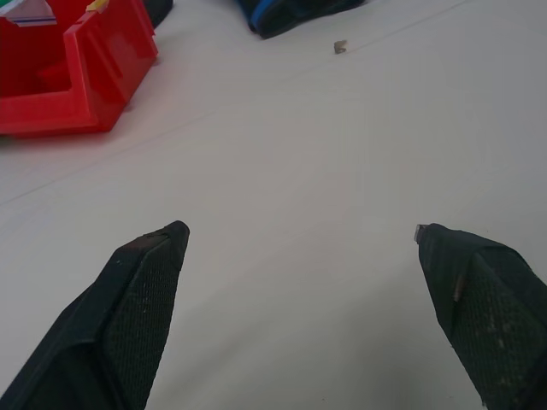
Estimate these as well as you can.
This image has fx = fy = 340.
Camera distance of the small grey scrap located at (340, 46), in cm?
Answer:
It's 31.6 cm away.
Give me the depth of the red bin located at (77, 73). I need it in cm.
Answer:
Its depth is about 24.4 cm.
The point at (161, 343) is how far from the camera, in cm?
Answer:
Somewhere near 7.9 cm.
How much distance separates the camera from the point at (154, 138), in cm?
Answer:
I'd estimate 27.2 cm.
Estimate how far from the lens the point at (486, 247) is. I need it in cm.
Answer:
It's about 7.2 cm away.
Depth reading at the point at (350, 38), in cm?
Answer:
About 32.9 cm.
